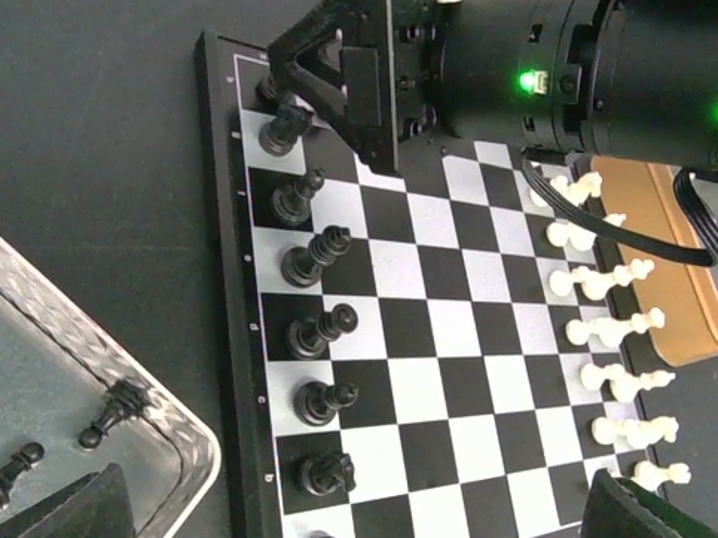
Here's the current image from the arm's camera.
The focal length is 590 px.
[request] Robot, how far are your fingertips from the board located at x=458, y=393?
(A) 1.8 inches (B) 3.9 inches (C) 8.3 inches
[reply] C
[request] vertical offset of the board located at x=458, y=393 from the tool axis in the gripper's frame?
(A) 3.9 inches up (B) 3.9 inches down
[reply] B
